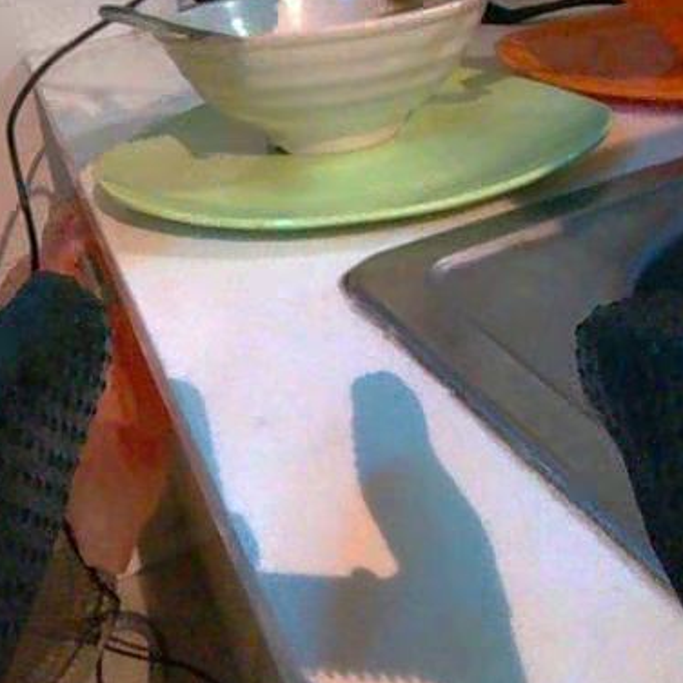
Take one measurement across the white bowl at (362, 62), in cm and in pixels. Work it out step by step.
Physical size ≈ 11.8 cm
Edge pixels: (191, 83), (461, 51)
Size in the image = √((461 - 191)² + (83 - 51)²) = 272 px
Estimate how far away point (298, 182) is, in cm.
31.6
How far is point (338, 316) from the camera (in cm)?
23.0
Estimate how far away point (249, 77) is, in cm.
29.6
